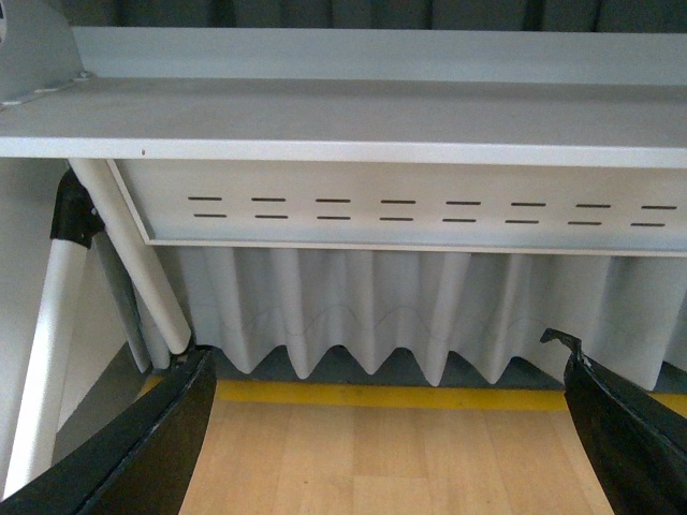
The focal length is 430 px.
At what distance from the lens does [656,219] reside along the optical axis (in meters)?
0.586

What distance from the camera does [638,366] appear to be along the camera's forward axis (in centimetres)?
70.1

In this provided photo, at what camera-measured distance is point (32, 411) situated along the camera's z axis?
463 mm

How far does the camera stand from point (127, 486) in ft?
0.217

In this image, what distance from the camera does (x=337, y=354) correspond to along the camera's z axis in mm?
877

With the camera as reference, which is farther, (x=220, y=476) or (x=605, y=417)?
(x=220, y=476)

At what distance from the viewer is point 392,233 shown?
613 mm

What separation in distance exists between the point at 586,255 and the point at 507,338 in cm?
20.6

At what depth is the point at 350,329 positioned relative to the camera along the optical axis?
2.610 feet

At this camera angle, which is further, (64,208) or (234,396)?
(234,396)

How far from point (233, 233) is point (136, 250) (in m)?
0.130

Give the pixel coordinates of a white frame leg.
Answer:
(49, 354)

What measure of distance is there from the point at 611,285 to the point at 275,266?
555mm

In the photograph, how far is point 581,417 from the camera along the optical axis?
3.56 inches

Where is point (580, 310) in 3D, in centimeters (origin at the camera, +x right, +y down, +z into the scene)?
(37.8, 7.5, 67.8)

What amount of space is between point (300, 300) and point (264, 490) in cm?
29.8

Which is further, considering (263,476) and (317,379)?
(317,379)

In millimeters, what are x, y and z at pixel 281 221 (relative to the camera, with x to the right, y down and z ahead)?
(-86, -59, 598)
